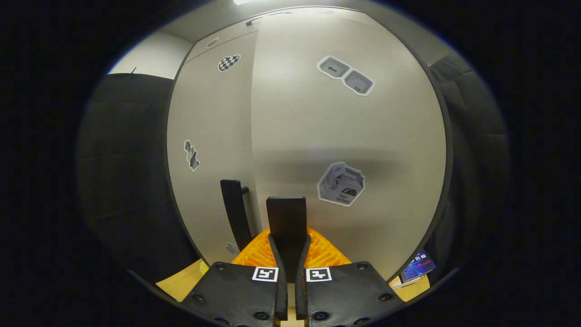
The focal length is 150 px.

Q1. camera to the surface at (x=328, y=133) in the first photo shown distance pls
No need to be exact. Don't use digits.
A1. One hundred forty-three millimetres.

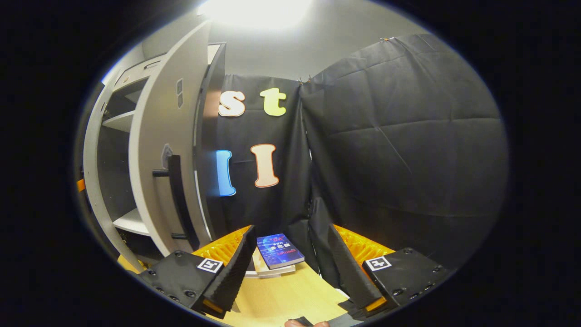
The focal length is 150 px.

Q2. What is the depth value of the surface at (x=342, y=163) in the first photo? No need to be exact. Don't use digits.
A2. One hundred forty-four millimetres.

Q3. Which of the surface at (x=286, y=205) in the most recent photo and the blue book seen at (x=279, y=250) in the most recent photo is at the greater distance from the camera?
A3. The surface at (x=286, y=205) in the most recent photo.

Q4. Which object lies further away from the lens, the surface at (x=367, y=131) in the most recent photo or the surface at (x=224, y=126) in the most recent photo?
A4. The surface at (x=224, y=126) in the most recent photo.

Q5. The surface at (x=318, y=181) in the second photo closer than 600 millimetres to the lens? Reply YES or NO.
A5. NO.

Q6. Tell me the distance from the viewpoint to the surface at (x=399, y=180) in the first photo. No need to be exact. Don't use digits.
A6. One hundred thirty-four millimetres.

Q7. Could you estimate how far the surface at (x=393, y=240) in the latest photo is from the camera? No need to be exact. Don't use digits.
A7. Four hundred seventy-three millimetres.

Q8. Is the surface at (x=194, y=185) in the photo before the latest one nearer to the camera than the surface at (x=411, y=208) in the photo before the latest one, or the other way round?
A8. The surface at (x=411, y=208) in the photo before the latest one.

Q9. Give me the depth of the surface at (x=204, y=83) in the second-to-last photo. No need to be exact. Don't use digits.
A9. One hundred ninety-seven millimetres.

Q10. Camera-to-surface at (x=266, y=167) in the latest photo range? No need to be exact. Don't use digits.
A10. Nine hundred fifty-six millimetres.

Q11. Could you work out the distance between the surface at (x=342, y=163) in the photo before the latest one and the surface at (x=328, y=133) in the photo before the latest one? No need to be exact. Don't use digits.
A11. Thirty-eight millimetres.

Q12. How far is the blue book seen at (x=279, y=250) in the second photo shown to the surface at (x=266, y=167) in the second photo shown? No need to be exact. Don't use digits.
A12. Five hundred ninety-two millimetres.

